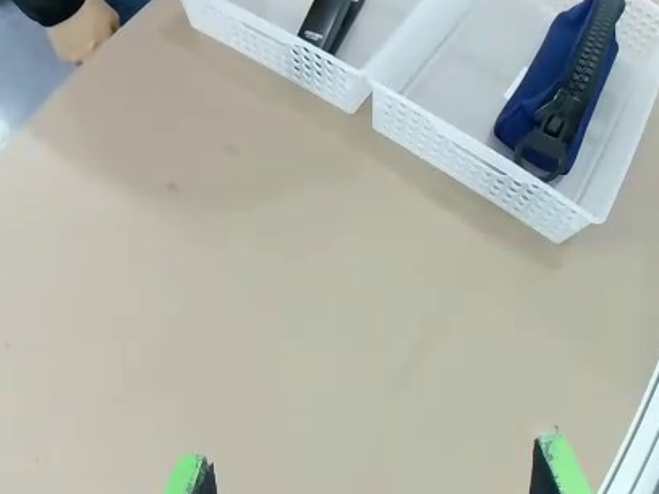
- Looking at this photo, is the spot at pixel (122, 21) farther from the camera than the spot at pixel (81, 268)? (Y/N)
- Y
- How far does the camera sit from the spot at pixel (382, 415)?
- Estimated at 41.5 centimeters.
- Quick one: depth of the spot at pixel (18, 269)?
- Maybe 44.1 centimeters.
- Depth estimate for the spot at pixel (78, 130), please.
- 49.2 centimeters or so.
